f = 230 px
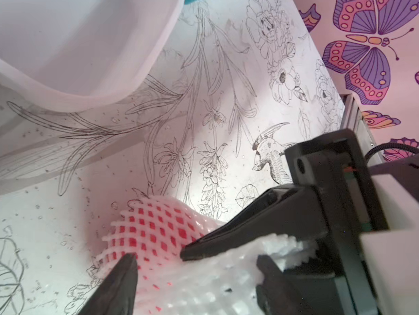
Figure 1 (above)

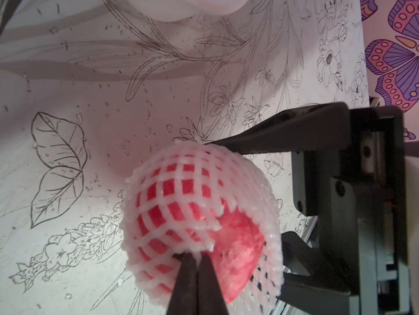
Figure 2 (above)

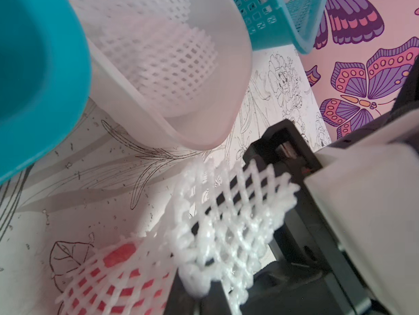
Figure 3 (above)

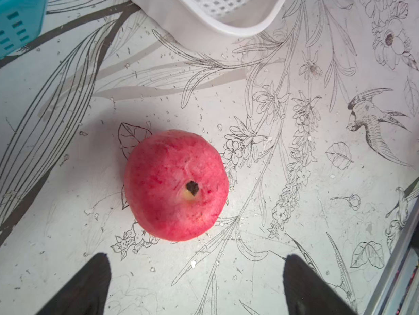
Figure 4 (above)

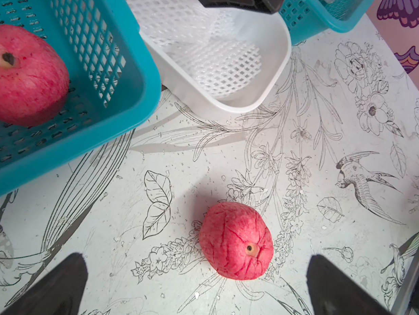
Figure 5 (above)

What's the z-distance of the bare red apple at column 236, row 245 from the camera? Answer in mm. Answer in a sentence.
The bare red apple at column 236, row 245 sits about 213 mm away.
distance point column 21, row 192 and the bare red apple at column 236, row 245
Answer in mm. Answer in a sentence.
They're about 200 mm apart.
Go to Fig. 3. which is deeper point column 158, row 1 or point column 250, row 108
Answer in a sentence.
That would be point column 250, row 108.
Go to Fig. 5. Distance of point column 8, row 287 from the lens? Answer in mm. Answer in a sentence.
Its depth is about 192 mm.
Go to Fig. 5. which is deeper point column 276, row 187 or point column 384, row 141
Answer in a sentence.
Point column 384, row 141 is the farther one.
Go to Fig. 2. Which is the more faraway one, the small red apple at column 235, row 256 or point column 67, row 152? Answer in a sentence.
It's point column 67, row 152.
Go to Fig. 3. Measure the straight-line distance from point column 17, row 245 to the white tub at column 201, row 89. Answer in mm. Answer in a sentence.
I'd say 163 mm.
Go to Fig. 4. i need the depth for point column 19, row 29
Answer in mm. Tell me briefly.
130 mm or so.
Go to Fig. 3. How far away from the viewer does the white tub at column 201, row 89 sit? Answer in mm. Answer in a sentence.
The camera is 199 mm from the white tub at column 201, row 89.
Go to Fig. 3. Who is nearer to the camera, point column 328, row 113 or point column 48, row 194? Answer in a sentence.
Point column 48, row 194 is nearer the lens.
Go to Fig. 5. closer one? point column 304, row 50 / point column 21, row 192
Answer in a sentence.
Point column 21, row 192 is nearer.
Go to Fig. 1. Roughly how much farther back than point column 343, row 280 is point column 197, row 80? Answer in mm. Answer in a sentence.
It's 152 mm farther away.
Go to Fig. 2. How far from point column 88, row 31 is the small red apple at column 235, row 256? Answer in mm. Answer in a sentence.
That's roughly 153 mm.
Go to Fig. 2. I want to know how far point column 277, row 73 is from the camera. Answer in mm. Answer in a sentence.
It's 288 mm away.
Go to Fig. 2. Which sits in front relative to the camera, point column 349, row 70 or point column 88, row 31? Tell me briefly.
Looks like point column 88, row 31.
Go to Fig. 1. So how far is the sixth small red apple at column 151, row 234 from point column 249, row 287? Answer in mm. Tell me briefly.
75 mm
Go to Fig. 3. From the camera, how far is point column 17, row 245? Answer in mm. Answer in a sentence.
It's roughly 135 mm from the lens.
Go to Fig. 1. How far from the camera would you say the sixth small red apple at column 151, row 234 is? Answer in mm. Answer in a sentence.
The depth is 159 mm.
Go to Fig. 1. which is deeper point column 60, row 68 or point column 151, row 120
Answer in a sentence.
Point column 151, row 120 is deeper.
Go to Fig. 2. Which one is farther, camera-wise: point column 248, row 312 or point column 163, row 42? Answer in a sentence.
Point column 163, row 42 is further away.
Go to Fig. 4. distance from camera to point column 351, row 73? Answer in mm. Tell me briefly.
About 314 mm from the camera.
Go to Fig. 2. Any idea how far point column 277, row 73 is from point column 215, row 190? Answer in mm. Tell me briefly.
Around 237 mm.
